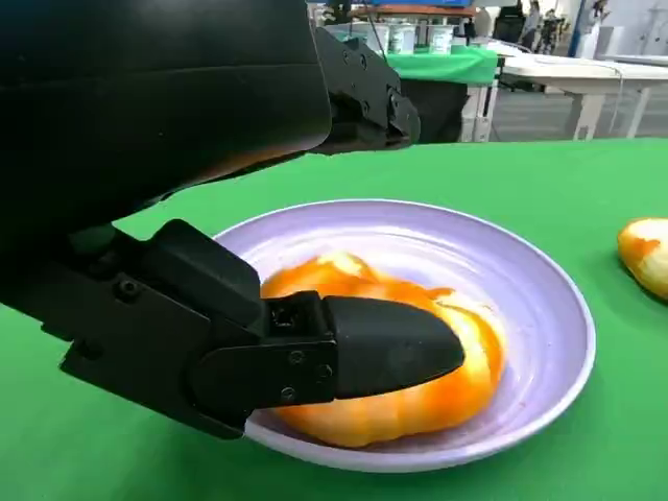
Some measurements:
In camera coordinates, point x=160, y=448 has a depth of 14.7cm.
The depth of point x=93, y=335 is 8.2cm.
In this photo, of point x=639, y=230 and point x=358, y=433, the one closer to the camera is point x=358, y=433.
